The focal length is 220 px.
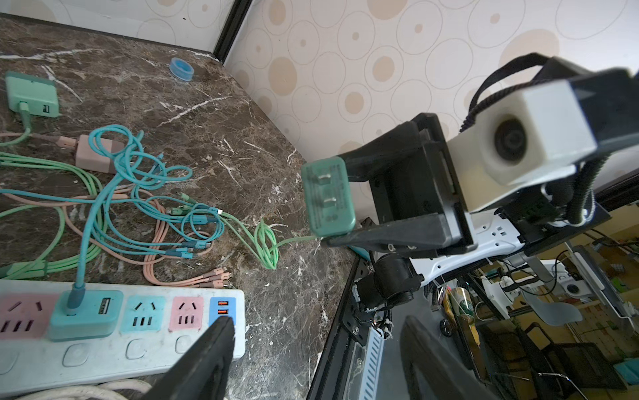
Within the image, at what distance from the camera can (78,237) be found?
0.848 ft

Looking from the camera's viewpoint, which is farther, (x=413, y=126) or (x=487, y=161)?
(x=413, y=126)

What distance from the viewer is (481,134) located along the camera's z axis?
118 mm

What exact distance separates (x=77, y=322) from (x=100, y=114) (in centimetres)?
32.2

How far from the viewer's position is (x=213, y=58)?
682 millimetres

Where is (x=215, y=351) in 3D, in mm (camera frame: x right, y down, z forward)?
(-34, 48, 76)

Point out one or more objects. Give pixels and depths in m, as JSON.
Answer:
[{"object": "long white plastic power strip", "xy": [104, 359], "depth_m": 0.202}, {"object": "dark marble table", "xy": [215, 114], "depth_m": 0.542}, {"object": "teal socket", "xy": [143, 313], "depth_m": 0.236}]

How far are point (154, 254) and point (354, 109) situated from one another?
60.3 cm

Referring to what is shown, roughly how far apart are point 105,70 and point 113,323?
43.8cm

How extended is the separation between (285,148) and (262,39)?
33.7 centimetres

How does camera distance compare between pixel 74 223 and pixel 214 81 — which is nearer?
pixel 74 223

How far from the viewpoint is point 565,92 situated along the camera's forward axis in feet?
0.280

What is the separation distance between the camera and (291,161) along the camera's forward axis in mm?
653

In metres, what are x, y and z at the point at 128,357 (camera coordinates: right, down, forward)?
(-0.177, 0.139, 0.211)

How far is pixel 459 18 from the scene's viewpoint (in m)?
0.523

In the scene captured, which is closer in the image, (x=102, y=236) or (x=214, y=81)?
(x=102, y=236)

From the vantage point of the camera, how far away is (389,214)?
0.192 m

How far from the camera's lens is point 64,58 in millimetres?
366
